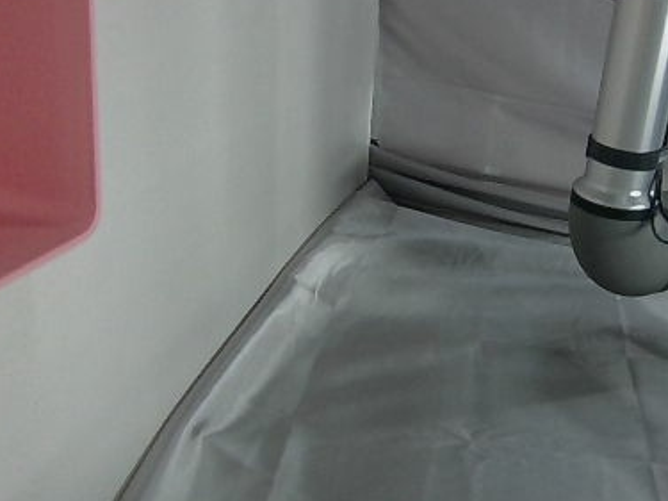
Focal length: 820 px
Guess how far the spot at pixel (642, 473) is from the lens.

Close to 83.3 cm.

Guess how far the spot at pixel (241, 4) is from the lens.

Close to 79.5 cm.

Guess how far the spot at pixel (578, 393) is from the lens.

Close to 94.8 cm.

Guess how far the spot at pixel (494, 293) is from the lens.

Close to 114.0 cm.

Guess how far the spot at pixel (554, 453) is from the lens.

Close to 84.9 cm.

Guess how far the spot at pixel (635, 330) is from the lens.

Close to 108.3 cm.

